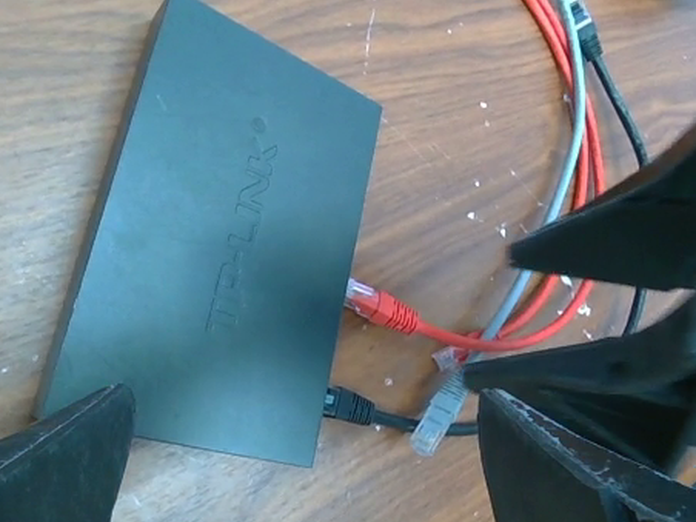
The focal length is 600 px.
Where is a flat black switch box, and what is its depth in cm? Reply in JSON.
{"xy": [219, 234], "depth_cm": 21.8}
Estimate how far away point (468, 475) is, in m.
0.308
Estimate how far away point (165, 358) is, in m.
0.203
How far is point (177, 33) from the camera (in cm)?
21.5
